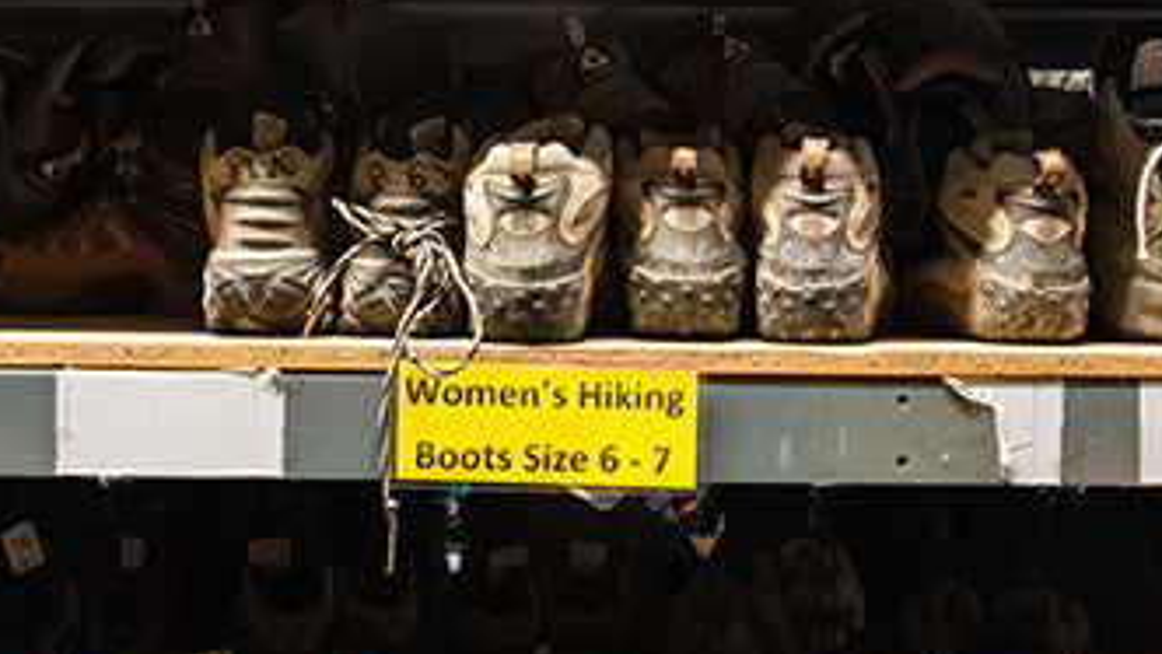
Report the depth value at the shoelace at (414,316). 94.9 cm.
